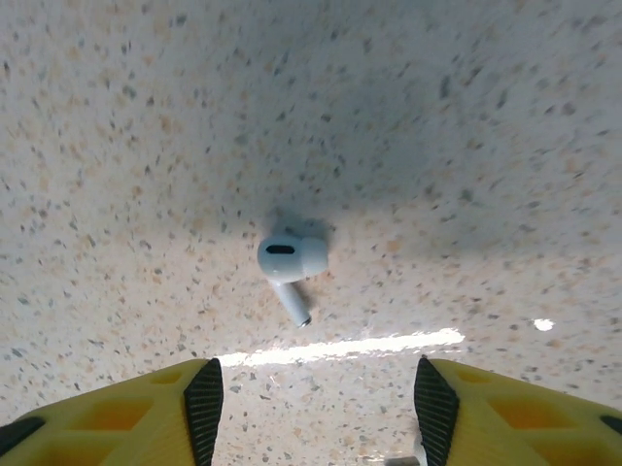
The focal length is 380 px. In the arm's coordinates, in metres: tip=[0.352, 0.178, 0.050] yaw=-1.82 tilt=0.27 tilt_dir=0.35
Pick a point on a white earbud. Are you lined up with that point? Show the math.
White earbud: pixel (290, 260)
Where the gripper would land: (335, 309)
Gap right in the image: about -0.013 m
Gap up in the image: about 0.020 m
Image right, in the arm's axes = (cos(yaw), sin(yaw)) = (cos(-1.82), sin(-1.82)) = (-0.247, -0.969)
Image up, in the arm's axes = (-sin(yaw), cos(yaw)) = (0.969, -0.247)
Move = gap right * image right + gap up * image up = -0.013 * (-0.247, -0.969) + 0.020 * (0.969, -0.247) = (0.023, 0.008) m
New position = tip + move = (0.352, 0.178) + (0.023, 0.008) = (0.375, 0.186) m
Distance to move = sqrt(0.023^2 + 0.008^2) = 0.024 m
Lined up (within 0.02 m)? 0.024 >= 0.02, so no
